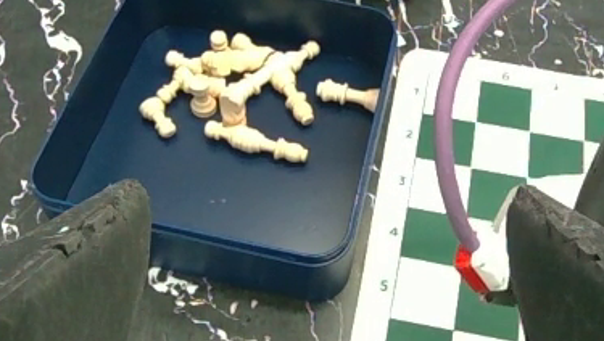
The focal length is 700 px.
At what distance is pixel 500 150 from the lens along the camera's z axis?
0.460 meters

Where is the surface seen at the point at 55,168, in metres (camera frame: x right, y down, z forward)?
(-0.145, -0.002, 0.419)

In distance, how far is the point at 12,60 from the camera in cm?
50.5

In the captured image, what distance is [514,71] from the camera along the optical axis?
493mm

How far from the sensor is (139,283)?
0.147 meters

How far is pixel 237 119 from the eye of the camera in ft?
1.497

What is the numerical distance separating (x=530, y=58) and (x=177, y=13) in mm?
259

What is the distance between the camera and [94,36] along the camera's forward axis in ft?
1.694

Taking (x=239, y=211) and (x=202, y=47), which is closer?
(x=239, y=211)

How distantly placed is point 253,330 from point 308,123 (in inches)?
5.52

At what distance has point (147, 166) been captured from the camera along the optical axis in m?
0.457

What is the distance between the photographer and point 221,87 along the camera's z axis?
465 millimetres

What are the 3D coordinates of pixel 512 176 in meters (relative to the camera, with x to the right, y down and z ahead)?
(0.138, 0.003, 0.450)

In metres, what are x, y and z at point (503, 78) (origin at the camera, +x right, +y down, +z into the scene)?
(0.145, -0.067, 0.491)

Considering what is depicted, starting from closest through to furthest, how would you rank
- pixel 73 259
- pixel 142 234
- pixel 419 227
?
1. pixel 73 259
2. pixel 142 234
3. pixel 419 227

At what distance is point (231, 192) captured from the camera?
1.462ft

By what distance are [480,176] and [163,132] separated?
209 mm

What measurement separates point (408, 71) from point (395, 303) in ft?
0.566

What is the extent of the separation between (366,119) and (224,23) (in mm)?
125

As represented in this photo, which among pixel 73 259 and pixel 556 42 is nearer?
pixel 73 259

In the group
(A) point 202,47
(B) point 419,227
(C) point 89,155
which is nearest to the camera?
(B) point 419,227

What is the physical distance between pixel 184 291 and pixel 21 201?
0.122 metres

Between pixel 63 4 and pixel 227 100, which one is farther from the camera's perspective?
pixel 63 4
